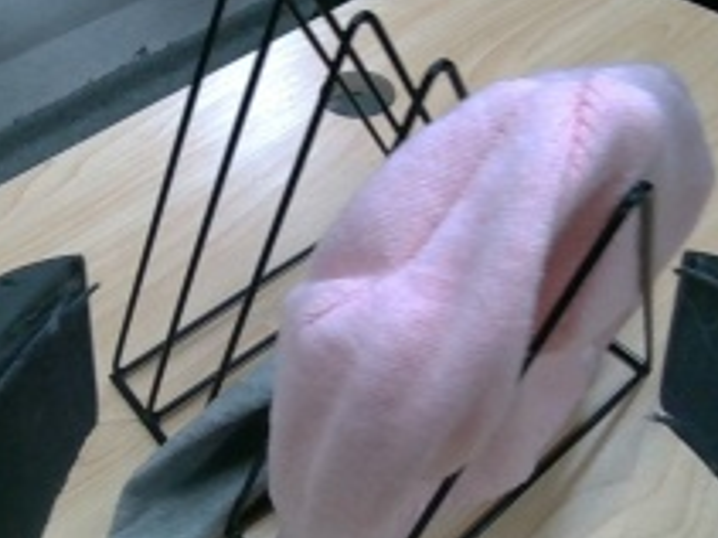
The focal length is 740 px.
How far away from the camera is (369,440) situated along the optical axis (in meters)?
0.171

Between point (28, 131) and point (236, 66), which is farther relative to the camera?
point (28, 131)

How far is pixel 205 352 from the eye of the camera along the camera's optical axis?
0.349m

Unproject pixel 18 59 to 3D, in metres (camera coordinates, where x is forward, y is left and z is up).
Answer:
(1.453, 0.702, 0.433)

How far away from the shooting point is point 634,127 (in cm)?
15.5

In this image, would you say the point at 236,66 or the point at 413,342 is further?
the point at 236,66

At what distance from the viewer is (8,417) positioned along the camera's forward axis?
74 mm

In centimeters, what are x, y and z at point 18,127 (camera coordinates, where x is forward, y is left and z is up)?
(132.0, 63.6, 26.4)

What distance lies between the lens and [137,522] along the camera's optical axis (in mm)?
279

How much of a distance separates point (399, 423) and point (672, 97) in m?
0.097

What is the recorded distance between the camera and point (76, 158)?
432 millimetres

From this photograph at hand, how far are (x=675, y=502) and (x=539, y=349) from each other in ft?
0.535

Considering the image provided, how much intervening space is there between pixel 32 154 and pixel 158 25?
443mm

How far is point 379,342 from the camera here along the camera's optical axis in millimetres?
164

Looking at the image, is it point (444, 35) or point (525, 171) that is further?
point (444, 35)

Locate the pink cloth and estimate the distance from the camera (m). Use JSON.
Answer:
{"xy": [464, 338], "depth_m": 0.154}

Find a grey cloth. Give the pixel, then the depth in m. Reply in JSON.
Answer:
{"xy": [188, 485], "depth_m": 0.289}

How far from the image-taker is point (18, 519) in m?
0.078

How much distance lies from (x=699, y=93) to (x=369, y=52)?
212 millimetres
